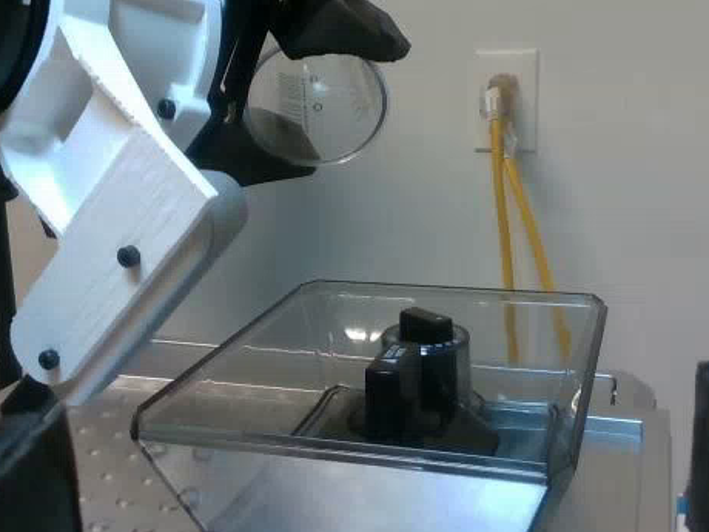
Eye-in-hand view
(1) Tell me how far into the scene the point at (113, 16) sits, measured from the camera.
Solution: 259 mm.
(2) Check if the black knob seen at (415, 366) is closer to camera than the wall outlet seen at (506, 93). Write 1 for yes and 0 for no.
Solution: 1
(3) From the camera, how far is the point at (512, 303)?
Solution: 400 mm.
(4) From the camera, how far is the point at (651, 327)?
Solution: 1143 mm.
(5) depth of the point at (367, 420)
Solution: 321 mm.
(6) Depth reading at the point at (122, 190)?
Solution: 242 mm.
